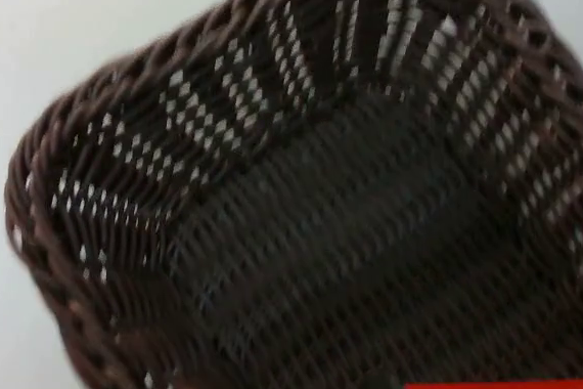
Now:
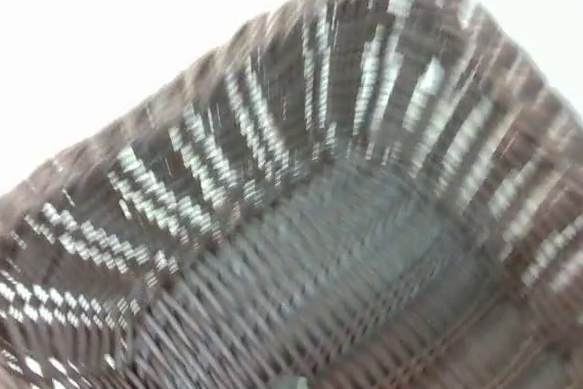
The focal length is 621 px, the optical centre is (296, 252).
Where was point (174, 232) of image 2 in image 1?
[208, 148]
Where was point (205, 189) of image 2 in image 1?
[239, 112]
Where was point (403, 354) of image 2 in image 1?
[407, 272]
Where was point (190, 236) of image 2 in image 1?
[222, 154]
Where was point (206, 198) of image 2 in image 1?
[238, 118]
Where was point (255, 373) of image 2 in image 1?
[274, 279]
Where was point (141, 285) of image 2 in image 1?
[175, 193]
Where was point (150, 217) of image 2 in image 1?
[188, 131]
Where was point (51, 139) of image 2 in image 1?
[95, 59]
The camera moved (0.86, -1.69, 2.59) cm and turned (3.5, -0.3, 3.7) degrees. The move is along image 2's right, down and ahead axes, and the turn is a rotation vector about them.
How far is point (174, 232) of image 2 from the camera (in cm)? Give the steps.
Match in image 1: (208, 148)
Lens distortion: small
Without the rotation = (208, 148) rotated by (-3.5, 0.3, -3.7) degrees = (207, 192)
Parallax in y = 192 - 232 = -40 px
Pixels from centre = 192 - 252 = -60 px
Depth = (focal length × move down - pixels from centre × move ahead) / parallax = (621 × (-1.69) - (-60) × 2.59) / (-40) = (-1049.49 - (-155.4)) / (-40) = -894.09 / (-40) = 22.4 cm
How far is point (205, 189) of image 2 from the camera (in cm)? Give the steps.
Match in image 1: (239, 112)
Lens distortion: small
Without the rotation = (239, 112) rotated by (-3.5, 0.3, -3.7) degrees = (235, 155)
Parallax in y = 155 - 189 = -34 px
Pixels from centre = 155 - 252 = -97 px
Depth = (focal length × move down - pixels from centre × move ahead) / parallax = (621 × (-1.69) - (-97) × 2.59) / (-34) = (-1049.49 - (-251.23)) / (-34) = -798.26 / (-34) = 23.5 cm
